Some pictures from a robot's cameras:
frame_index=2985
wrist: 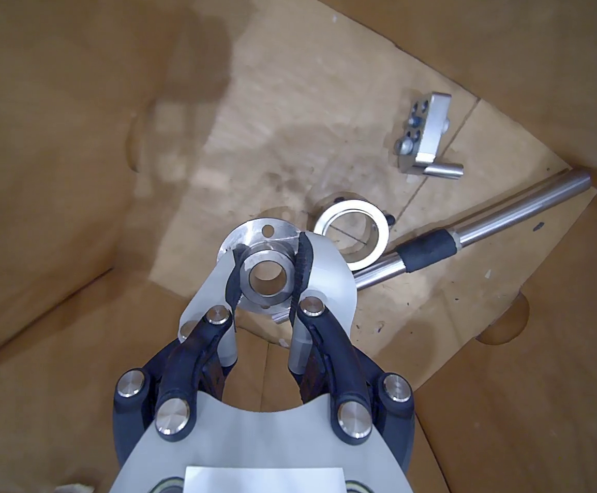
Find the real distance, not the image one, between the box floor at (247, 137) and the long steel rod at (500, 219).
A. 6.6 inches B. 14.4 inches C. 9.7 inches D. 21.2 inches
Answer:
A. 6.6 inches
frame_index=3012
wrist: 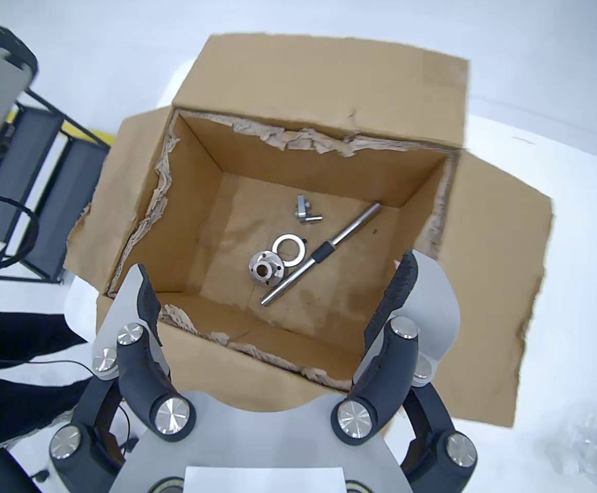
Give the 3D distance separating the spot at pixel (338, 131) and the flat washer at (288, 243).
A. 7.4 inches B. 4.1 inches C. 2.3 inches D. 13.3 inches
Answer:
A. 7.4 inches
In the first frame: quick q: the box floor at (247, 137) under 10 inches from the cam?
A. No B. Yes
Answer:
B. Yes
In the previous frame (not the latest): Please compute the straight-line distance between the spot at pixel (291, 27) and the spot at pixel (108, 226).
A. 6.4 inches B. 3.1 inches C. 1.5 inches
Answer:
A. 6.4 inches
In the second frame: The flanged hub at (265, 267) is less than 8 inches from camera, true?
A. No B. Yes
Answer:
A. No
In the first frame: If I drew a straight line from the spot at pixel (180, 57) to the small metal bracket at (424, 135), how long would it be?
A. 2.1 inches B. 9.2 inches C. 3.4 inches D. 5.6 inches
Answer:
D. 5.6 inches
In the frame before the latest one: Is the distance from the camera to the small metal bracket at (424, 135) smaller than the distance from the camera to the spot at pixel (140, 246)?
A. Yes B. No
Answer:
A. Yes
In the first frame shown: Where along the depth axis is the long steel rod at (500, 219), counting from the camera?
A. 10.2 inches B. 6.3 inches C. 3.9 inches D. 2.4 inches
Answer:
B. 6.3 inches
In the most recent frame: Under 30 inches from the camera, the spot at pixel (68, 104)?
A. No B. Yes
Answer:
A. No
